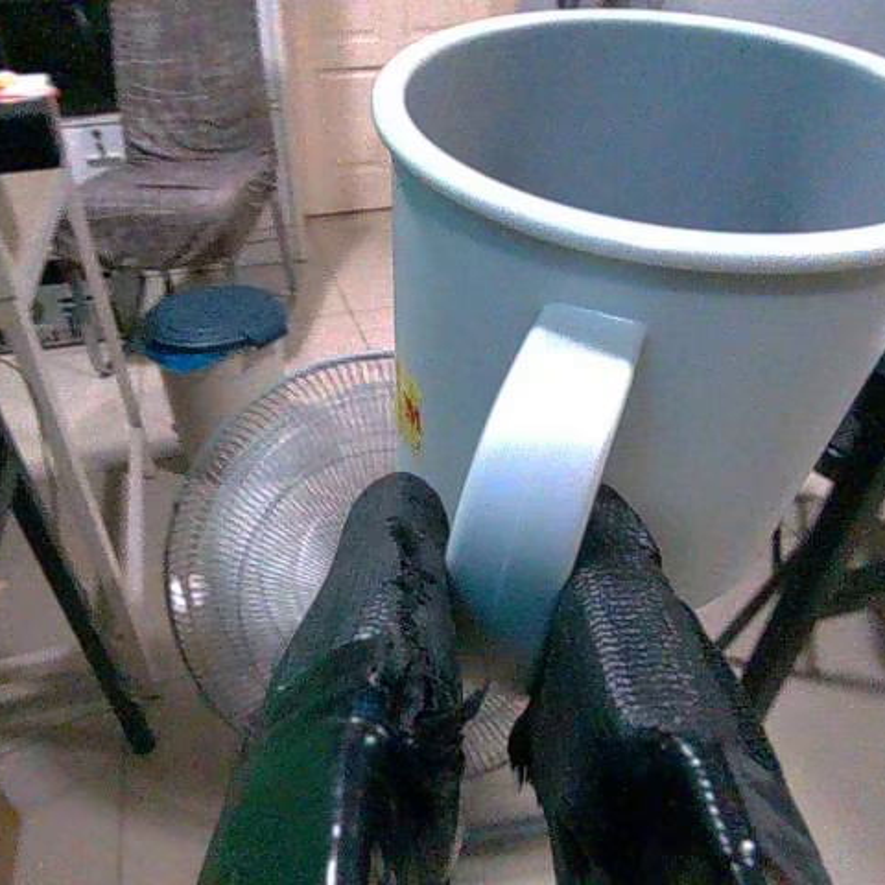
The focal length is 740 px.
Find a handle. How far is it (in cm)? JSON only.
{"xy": [522, 515], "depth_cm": 6.7}
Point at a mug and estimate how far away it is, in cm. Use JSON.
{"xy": [596, 231], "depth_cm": 6.8}
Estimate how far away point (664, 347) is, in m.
0.077
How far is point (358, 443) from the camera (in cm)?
70.4
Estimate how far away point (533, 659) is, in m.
0.074
